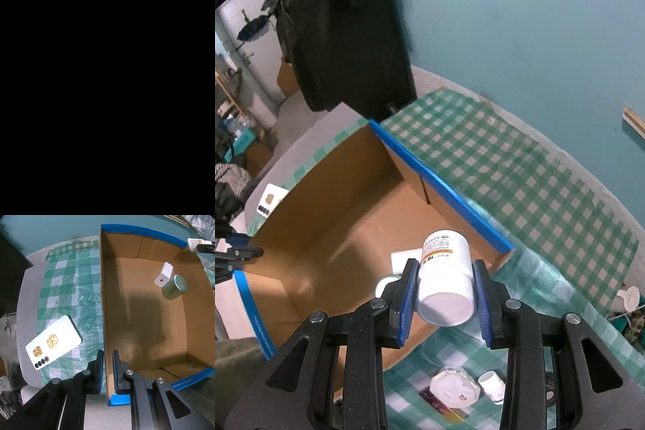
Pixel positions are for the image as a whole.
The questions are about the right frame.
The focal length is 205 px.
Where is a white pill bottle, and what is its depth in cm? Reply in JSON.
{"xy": [447, 275], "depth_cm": 9.3}
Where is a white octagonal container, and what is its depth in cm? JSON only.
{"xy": [454, 387], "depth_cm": 18.8}
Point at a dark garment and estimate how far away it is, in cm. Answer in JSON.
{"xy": [354, 49], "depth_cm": 62.7}
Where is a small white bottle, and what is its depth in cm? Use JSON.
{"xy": [492, 385], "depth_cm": 18.2}
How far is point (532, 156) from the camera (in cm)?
68.2
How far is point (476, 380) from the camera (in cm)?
20.6
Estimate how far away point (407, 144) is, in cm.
77.2
